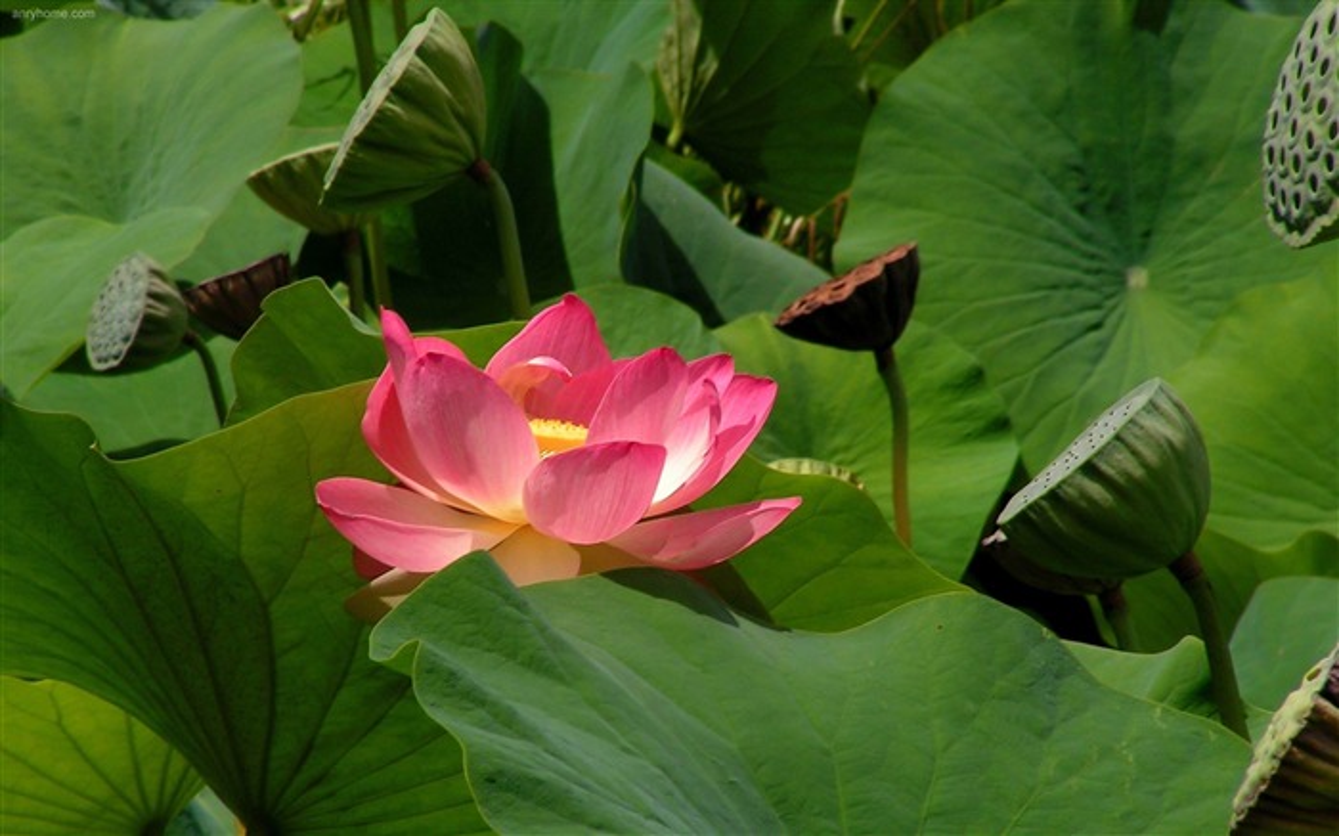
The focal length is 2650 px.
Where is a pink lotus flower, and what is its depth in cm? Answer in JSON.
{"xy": [549, 458], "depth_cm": 105.8}
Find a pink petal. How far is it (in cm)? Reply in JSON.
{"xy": [404, 525], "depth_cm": 108.2}
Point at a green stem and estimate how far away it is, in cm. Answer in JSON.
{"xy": [898, 440], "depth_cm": 148.8}
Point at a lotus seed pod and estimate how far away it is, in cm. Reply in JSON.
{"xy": [1118, 492], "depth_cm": 112.3}
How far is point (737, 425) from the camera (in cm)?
112.0
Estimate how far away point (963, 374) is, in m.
1.678
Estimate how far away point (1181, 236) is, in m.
1.884
